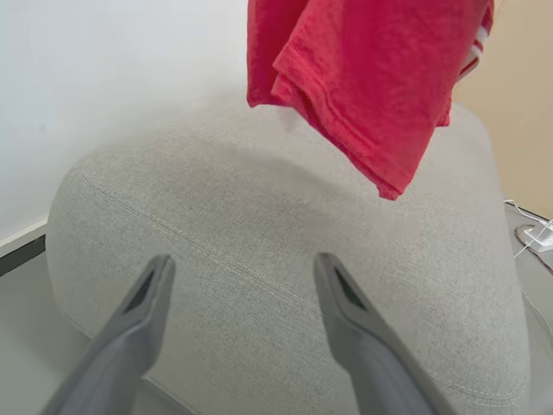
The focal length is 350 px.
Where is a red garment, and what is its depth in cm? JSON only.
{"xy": [364, 48], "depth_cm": 24.2}
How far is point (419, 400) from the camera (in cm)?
6.2
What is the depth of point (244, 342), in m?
0.325
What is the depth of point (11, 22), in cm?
46.2
